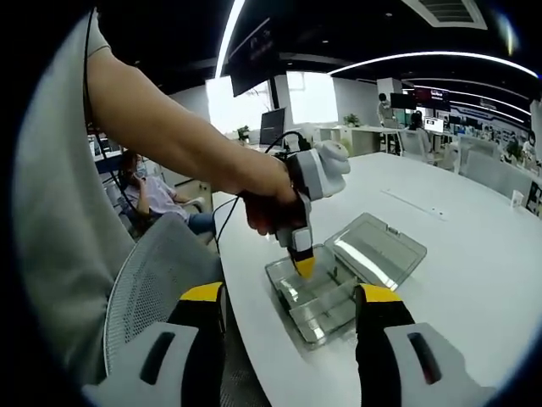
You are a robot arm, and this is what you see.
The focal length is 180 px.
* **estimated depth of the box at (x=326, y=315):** 23.6 cm.
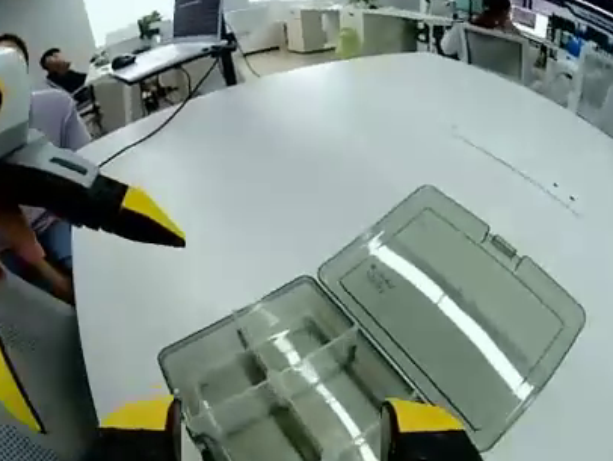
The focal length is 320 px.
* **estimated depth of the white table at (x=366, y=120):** 51.9 cm.
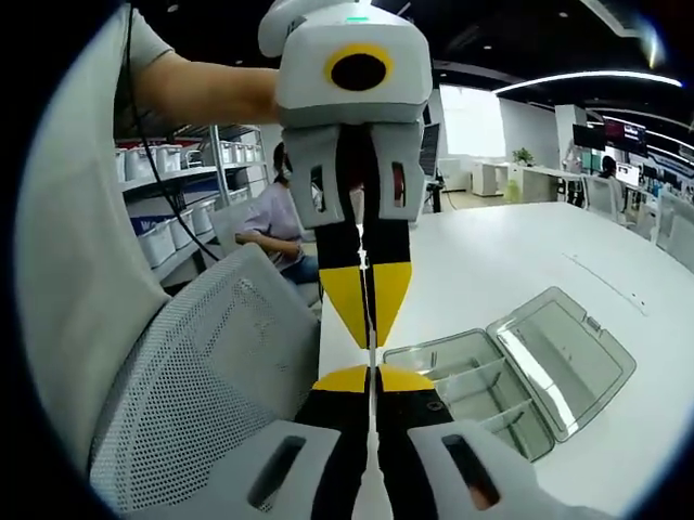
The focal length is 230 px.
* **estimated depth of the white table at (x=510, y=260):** 43.6 cm.
